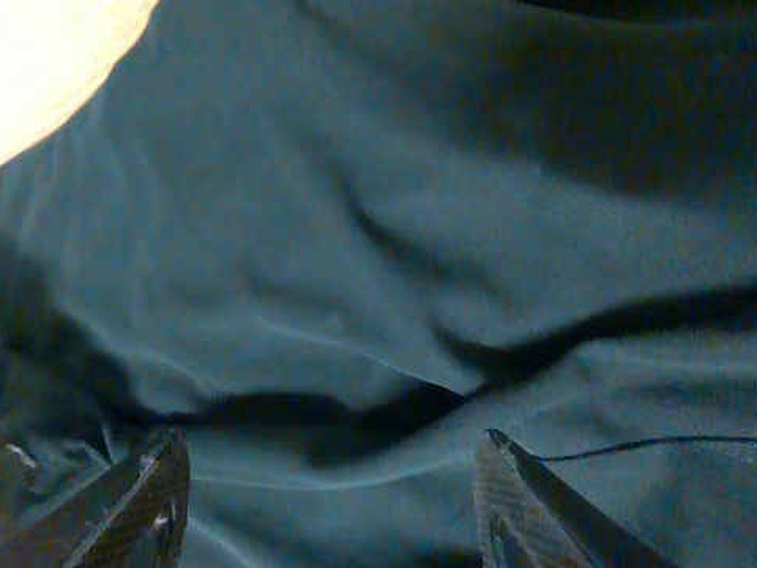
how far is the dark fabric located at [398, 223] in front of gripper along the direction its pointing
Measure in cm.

10.9cm

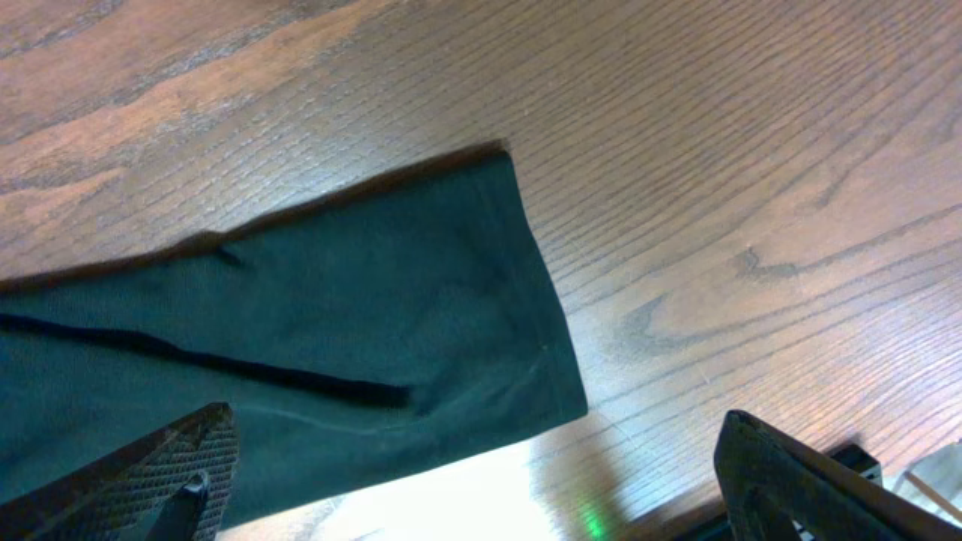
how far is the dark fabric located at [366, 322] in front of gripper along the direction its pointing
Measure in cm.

13.3cm

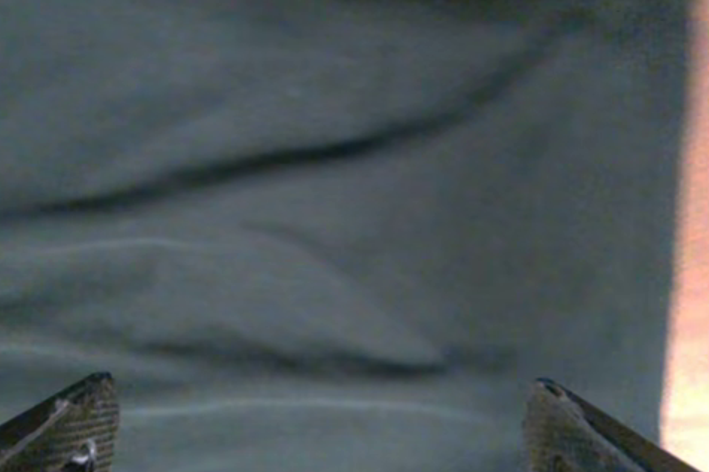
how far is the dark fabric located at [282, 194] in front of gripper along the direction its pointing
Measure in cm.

15.2cm

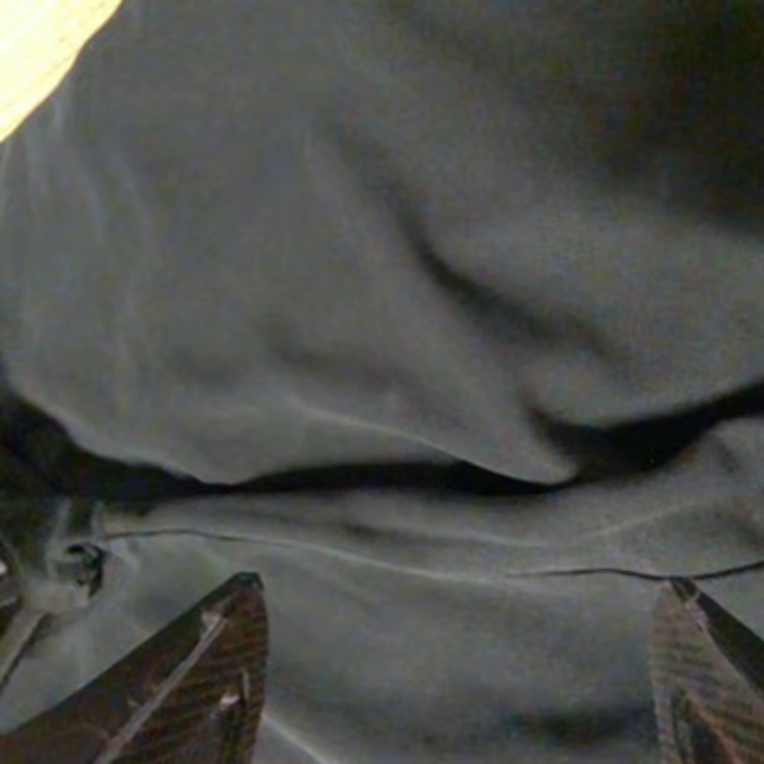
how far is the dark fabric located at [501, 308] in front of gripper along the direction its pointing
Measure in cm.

10.6cm

